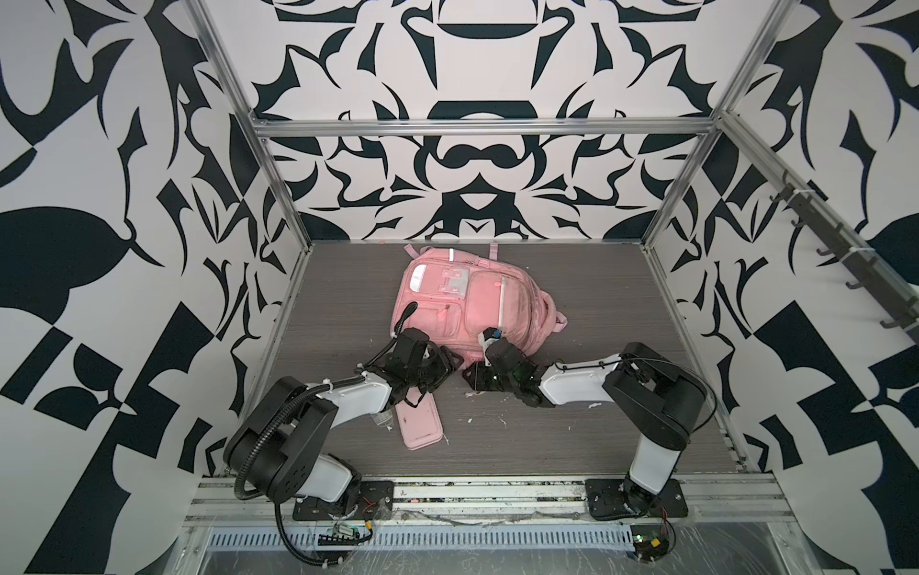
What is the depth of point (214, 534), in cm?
71.5
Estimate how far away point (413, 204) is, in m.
1.161
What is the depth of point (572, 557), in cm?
69.8
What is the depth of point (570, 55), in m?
0.843
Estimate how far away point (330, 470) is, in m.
0.590
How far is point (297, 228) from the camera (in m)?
1.202
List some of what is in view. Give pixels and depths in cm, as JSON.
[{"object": "white slotted cable duct", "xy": [560, 537], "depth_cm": 71.8}, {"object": "black coat hook rail", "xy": [867, 272], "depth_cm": 56.0}]
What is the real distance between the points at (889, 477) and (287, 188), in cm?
146.3
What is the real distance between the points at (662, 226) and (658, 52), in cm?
54.4
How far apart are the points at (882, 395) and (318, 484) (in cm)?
91.5
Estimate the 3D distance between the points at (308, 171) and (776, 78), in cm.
117.8
